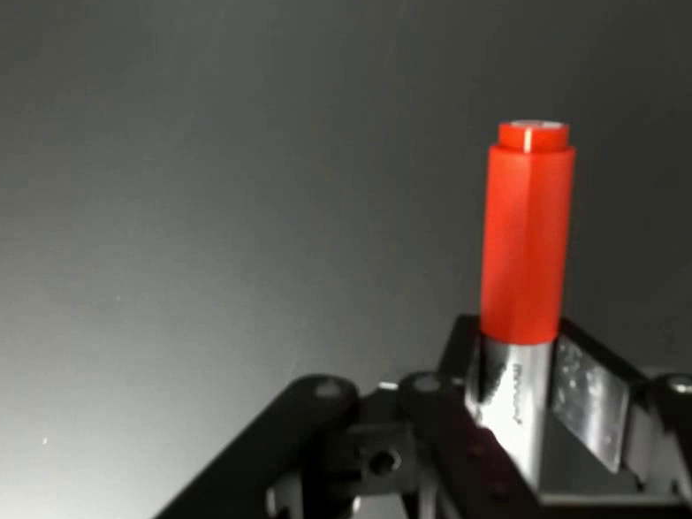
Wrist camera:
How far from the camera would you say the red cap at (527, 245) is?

5.5 inches

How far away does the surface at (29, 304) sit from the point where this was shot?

8.3 inches

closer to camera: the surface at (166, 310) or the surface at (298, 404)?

The surface at (298, 404)

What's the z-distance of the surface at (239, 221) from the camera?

8.0 inches

